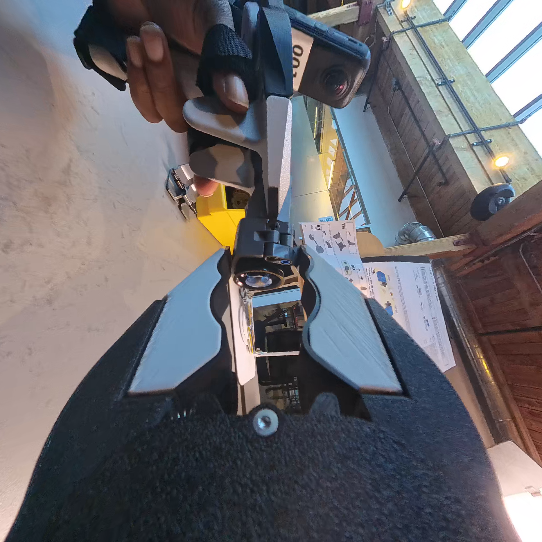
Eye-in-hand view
Query: Depth-wise, which is further back, the spot at pixel (444, 260) or the spot at pixel (188, 312)?
Result: spot at pixel (444, 260)
Query: Depth-wise, which is further back, the spot at pixel (522, 209) or the spot at pixel (36, 128)?
Result: spot at pixel (522, 209)
Query: Compute the depth of the assembly at pixel (258, 264) in camera coordinates. I need it in inches.
Result: 5.0
